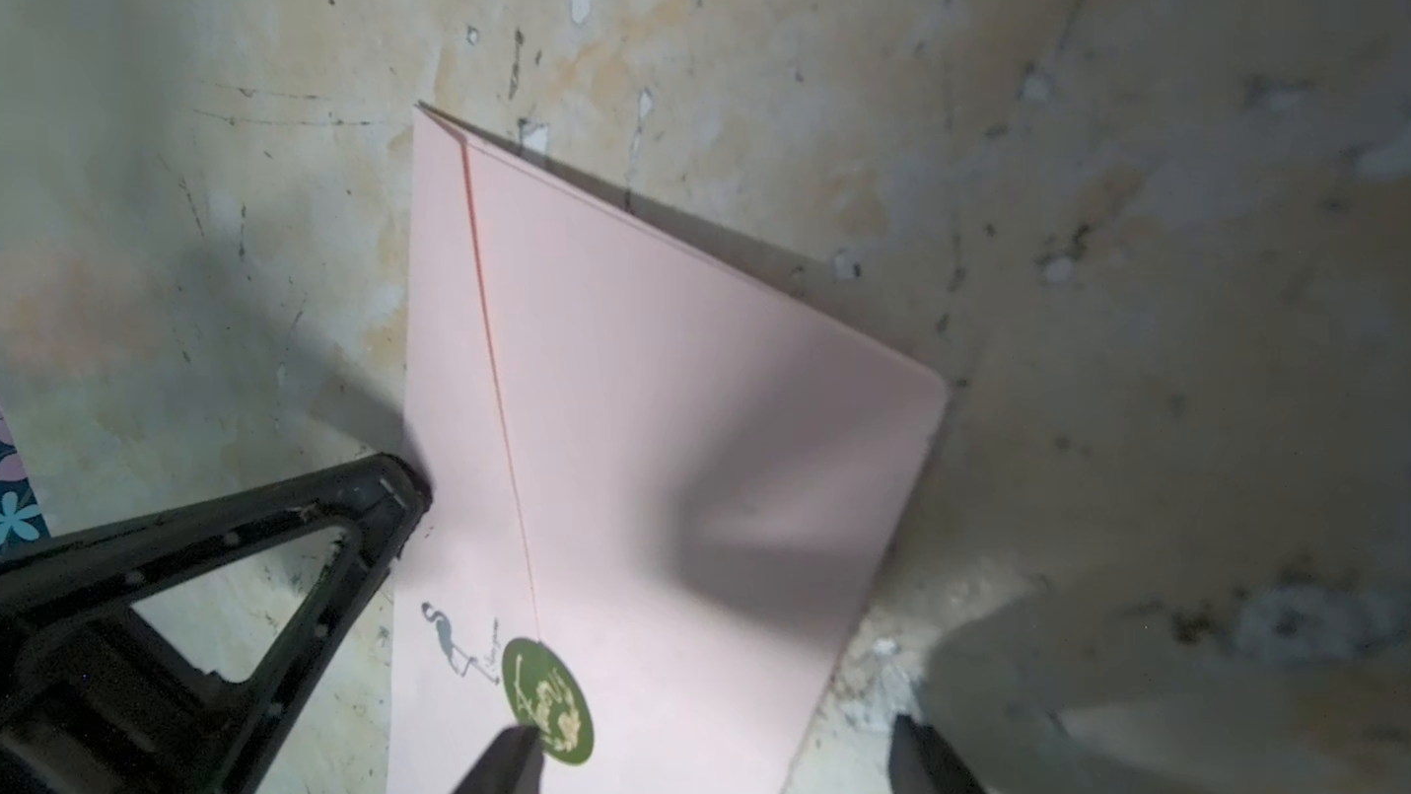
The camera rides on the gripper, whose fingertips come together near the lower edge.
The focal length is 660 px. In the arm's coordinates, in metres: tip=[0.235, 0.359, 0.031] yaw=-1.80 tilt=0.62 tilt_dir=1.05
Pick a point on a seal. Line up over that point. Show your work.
Seal: at (549, 700)
Going straight down, the gripper lands at: (770, 676)
Gap right in the image ≈ -0.054 m
Gap up in the image ≈ -0.031 m
Image right, in the arm's axes = (cos(yaw), sin(yaw)) = (cos(-1.80), sin(-1.80)) = (-0.227, -0.974)
Image up, in the arm's axes = (-sin(yaw), cos(yaw)) = (0.974, -0.227)
Move = gap right × image right + gap up × image up = -0.054 × (-0.227, -0.974) + (-0.031) × (0.974, -0.227) = (-0.018, 0.060) m
New position = tip + move = (0.235, 0.359) + (-0.018, 0.060) = (0.217, 0.419) m
Distance to move = √((-0.018)² + 0.060²) = 0.063 m
Lined up before the move (within 0.02 m)? 0.063 ≥ 0.02, so no
